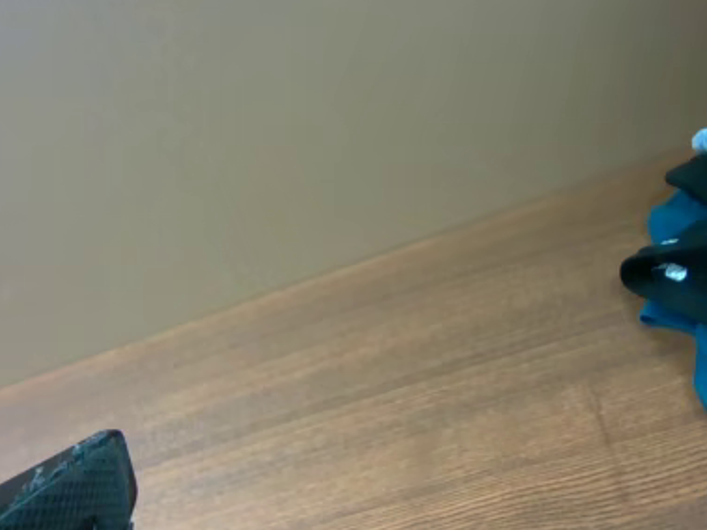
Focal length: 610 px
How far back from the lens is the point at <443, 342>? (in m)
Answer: 0.459
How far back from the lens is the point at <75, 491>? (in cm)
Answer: 8.6
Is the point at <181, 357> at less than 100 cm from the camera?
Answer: Yep
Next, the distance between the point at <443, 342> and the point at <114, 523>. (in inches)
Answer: 14.9
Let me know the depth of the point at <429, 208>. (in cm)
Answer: 62.1
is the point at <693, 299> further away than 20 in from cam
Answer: Nope
